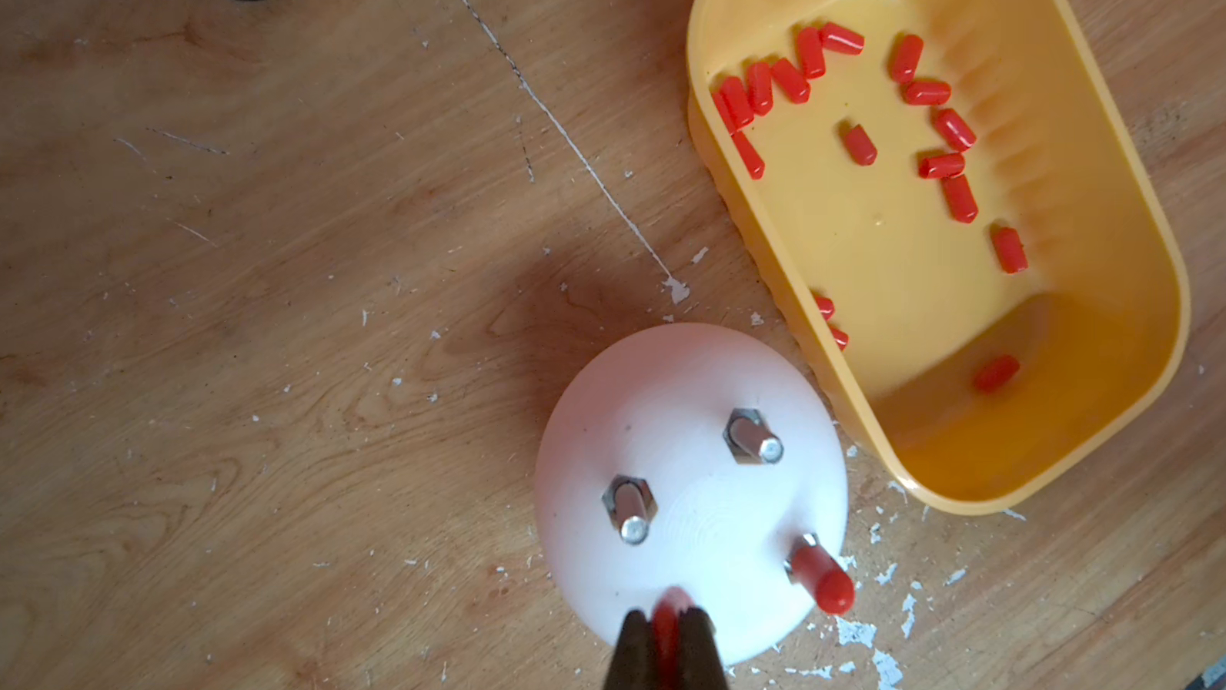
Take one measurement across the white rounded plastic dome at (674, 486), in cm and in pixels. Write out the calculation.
True size ≈ 10.6 cm
Endpoints: (537, 463), (846, 516)
Size in the image = √((846 − 537)² + (516 − 463)²) = 314 px
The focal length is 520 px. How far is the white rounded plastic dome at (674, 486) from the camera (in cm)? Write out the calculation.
Depth = focal length × true size ÷ size in the image = 520 × 10.6 ÷ 314 = 17.6 cm
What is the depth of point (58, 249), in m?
0.23
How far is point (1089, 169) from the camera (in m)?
0.24
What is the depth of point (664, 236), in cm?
26.4
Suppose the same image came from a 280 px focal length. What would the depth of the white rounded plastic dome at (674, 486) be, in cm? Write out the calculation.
Depth = focal length × true size ÷ size in the image = 280 × 10.6 ÷ 314 = 9.5 cm
